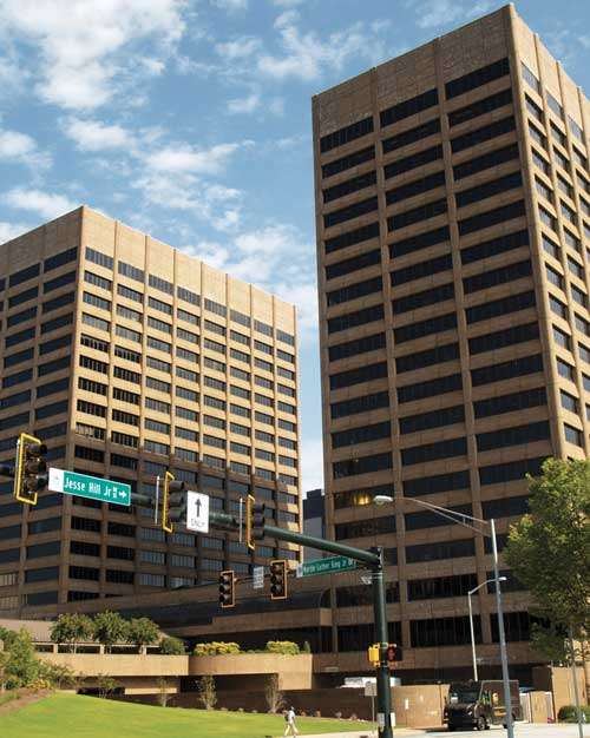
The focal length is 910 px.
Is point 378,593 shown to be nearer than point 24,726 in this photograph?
Yes

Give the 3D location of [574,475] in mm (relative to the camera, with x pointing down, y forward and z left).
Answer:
(6108, 51875, -15961)

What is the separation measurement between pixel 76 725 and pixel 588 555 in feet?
93.3

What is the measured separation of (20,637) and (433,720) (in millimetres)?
29522

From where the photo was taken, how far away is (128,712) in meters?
53.8

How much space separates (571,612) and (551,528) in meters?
4.65

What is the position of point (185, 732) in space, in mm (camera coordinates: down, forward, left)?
(19102, 47594, 5728)

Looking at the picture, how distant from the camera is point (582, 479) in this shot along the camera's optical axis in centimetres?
5125

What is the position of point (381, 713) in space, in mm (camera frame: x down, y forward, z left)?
(11345, 29812, -2851)

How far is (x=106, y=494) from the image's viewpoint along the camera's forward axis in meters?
25.4

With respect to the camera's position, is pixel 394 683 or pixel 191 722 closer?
pixel 191 722

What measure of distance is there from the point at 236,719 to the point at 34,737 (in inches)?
671

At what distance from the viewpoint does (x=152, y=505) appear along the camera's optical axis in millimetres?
24984

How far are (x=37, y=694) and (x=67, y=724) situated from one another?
8.69m

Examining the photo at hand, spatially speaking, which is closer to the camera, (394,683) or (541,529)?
(541,529)

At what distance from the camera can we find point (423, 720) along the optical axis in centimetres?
5797

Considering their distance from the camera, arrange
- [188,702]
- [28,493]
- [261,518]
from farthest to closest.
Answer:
[188,702]
[261,518]
[28,493]

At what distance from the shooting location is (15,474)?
20.6 m

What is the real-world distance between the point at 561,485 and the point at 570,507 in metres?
1.56

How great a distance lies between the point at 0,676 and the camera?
184 feet

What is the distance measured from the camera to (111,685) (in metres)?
75.9

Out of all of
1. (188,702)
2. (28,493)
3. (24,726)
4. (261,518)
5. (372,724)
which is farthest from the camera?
(188,702)

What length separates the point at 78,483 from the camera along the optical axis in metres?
25.0
